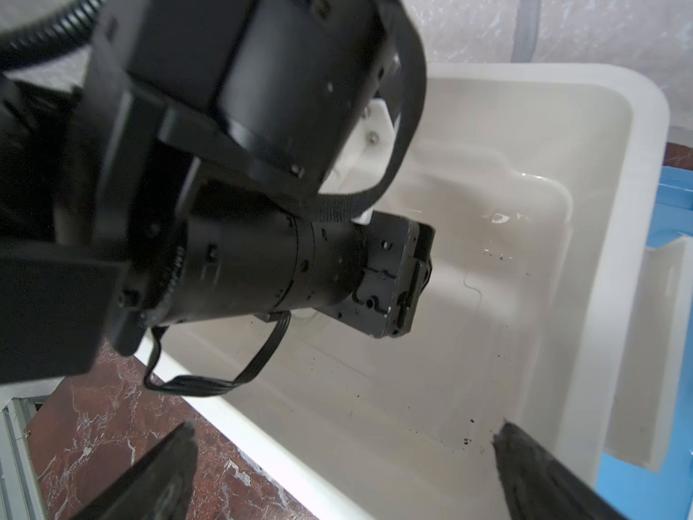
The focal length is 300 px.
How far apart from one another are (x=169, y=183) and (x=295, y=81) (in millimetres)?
43

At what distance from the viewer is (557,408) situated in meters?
0.113

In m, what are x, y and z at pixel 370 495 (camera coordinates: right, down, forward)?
(0.010, 0.095, 0.128)

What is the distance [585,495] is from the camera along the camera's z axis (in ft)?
0.211

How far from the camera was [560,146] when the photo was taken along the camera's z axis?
187 mm

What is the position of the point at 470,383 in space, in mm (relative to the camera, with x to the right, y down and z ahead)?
(111, 104, 269)

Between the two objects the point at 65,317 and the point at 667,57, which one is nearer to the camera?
the point at 65,317

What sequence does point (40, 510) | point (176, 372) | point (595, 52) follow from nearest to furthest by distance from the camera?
point (176, 372) → point (595, 52) → point (40, 510)

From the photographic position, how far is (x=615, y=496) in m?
0.211

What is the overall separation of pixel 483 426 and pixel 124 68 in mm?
302

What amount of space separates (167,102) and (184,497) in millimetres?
98

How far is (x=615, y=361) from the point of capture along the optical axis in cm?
10.8

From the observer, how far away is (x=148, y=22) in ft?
0.207

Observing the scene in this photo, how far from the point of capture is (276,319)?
0.498ft

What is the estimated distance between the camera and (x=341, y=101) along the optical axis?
89 mm

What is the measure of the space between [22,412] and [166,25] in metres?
0.665

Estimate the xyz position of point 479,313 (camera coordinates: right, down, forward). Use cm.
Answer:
(12.7, 4.8, 28.9)

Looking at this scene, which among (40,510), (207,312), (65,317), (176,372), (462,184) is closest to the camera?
(65,317)

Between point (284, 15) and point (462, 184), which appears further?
point (462, 184)

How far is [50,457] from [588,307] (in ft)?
2.000

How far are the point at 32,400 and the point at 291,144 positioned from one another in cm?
68.0

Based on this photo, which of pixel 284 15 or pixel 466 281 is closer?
pixel 284 15

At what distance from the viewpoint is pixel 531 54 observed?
35.2cm
